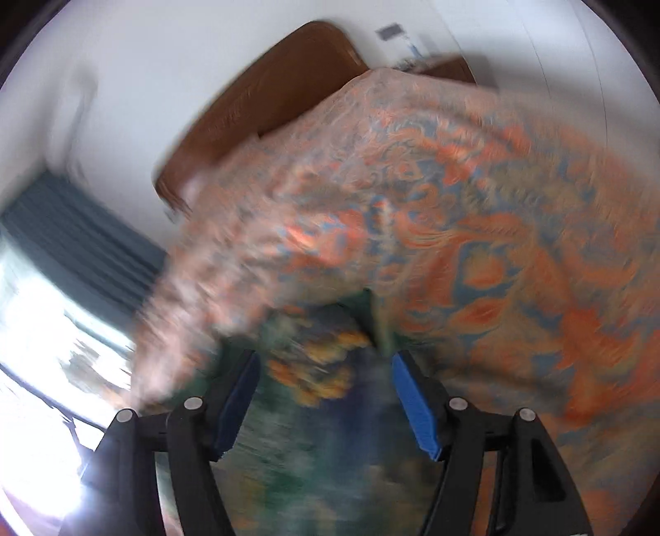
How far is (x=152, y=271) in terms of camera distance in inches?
83.59

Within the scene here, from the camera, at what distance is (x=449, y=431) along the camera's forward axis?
0.204ft

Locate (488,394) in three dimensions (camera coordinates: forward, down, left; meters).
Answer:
(0.162, 0.090, -0.134)

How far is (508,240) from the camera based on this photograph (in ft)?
0.68

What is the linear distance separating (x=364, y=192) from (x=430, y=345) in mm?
279

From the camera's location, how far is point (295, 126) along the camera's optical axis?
3.937 feet

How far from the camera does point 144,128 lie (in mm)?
1347

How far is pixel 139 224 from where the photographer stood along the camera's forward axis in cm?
203.5

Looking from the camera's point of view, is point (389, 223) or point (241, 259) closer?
point (389, 223)

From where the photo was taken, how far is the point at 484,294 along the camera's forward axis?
8.13 inches

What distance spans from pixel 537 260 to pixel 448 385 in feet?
0.47

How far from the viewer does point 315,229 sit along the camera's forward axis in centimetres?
43.1

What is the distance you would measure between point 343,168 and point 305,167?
0.761 feet

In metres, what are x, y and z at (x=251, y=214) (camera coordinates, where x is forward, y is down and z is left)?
(0.800, -0.235, 0.246)

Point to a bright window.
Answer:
(45, 351)

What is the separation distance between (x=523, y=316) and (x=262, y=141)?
156.6 cm

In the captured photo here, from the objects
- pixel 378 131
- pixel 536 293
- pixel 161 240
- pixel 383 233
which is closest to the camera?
pixel 536 293

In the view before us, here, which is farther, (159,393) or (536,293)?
(159,393)

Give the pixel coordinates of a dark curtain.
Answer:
(74, 230)
